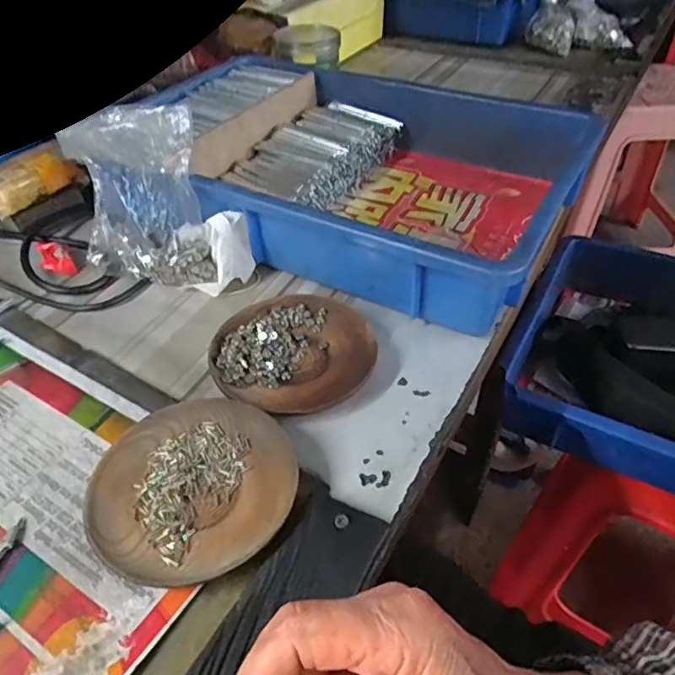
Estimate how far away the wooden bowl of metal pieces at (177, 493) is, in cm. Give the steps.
Endpoints: (86, 490), (297, 489)
Actual span ≈ 12.2 cm
Span in the image = √((297 − 86)² + (490 − 489)²) = 211 px
Focal length ≈ 560 px
Distance = focal length × actual span ÷ span in the image = 560 × 12.2 ÷ 211 = 32.4 cm
